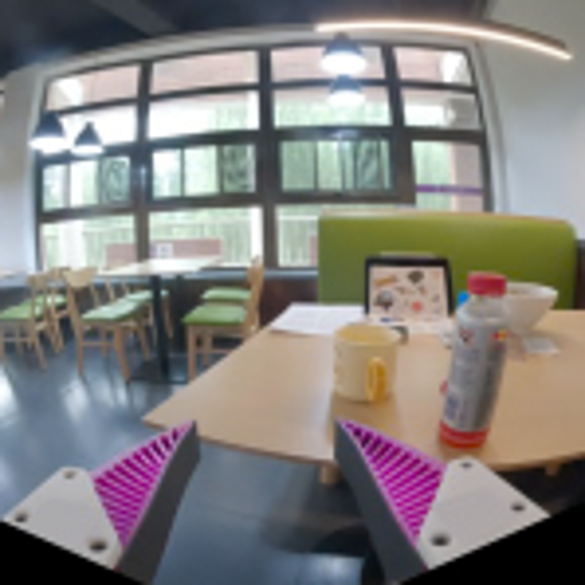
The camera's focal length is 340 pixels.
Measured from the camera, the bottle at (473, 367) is 273 mm away.
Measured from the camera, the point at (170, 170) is 3020 mm away.
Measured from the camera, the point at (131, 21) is 2019 mm away.
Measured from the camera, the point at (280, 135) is 2918 mm away.
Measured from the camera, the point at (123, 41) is 2332 mm away.
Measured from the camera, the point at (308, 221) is 3089 mm away.
